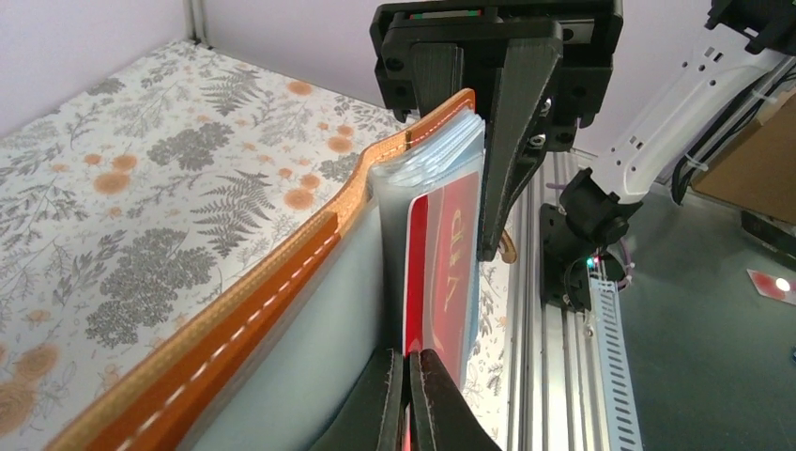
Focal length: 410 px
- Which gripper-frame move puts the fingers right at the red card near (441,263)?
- Right 0.9 cm, then up 1.9 cm, then forward 1.8 cm.
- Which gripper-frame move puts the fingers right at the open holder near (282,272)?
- Left 1.9 cm, then up 4.0 cm, then back 2.1 cm.
